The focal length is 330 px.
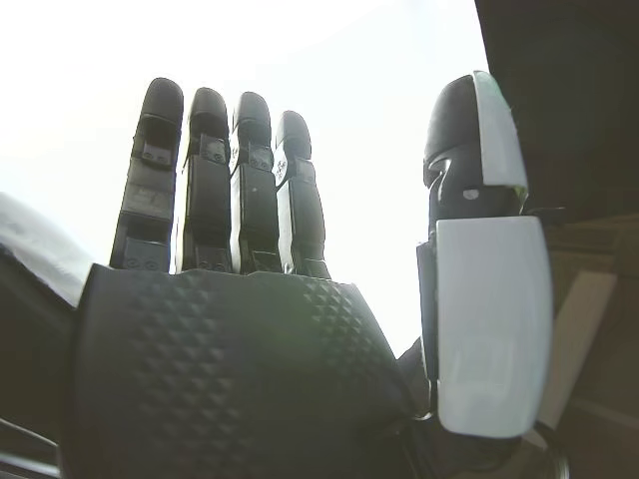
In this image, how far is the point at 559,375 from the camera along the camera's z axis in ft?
6.259

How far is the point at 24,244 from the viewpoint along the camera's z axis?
0.382m

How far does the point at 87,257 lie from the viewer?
0.410 meters

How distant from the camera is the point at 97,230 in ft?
1.325

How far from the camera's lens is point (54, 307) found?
0.447 metres

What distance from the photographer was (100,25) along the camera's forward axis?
33.8 cm

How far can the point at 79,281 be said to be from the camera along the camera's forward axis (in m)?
0.418

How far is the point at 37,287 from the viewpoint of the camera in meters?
0.436
